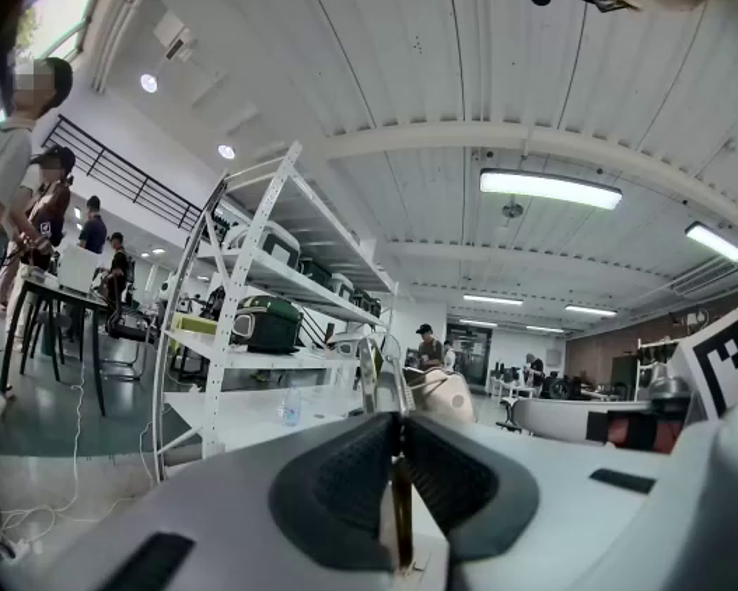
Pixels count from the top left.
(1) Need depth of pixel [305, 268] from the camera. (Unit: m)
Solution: 1.30 m.
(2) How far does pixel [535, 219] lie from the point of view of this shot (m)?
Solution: 1.93 m.
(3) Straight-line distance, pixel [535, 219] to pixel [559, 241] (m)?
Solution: 0.61 m.
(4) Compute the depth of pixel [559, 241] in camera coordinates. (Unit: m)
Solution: 2.09 m.
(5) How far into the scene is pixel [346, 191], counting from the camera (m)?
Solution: 2.17 m.
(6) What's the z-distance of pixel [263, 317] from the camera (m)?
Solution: 0.93 m.
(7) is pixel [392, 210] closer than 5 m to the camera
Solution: Yes.
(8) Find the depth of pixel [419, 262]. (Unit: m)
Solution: 3.79 m.
